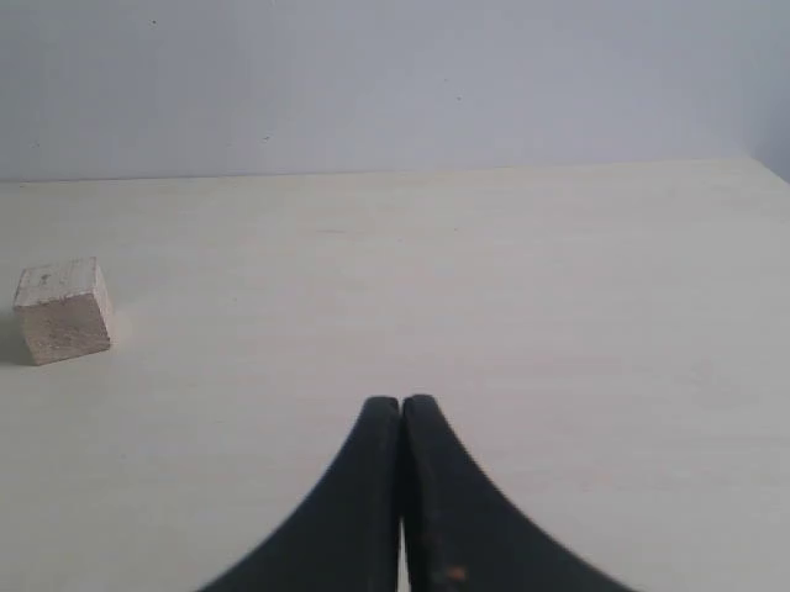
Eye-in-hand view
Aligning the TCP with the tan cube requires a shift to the left.
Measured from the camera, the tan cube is 41 cm away.
